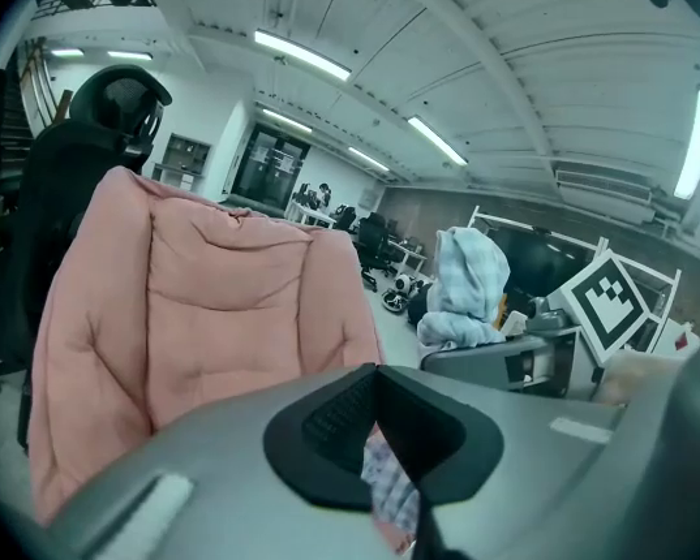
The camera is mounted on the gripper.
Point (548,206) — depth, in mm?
2424 mm
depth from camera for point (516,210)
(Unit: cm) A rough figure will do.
293 cm
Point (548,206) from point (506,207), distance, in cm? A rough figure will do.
84 cm
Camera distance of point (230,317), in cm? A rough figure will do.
44 cm
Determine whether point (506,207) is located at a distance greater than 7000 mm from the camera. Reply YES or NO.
NO
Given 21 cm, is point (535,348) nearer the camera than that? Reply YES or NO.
YES
